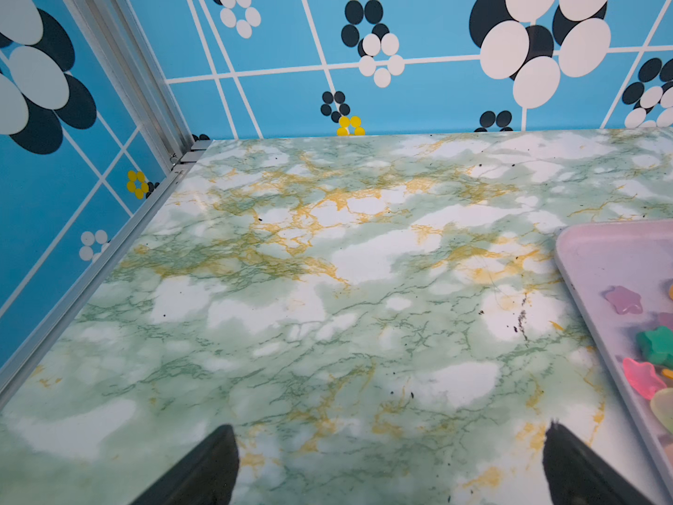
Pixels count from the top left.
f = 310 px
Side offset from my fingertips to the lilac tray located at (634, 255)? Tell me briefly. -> Estimate: 0.195 m to the right.
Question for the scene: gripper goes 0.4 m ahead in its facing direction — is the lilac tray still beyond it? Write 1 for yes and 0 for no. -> 0
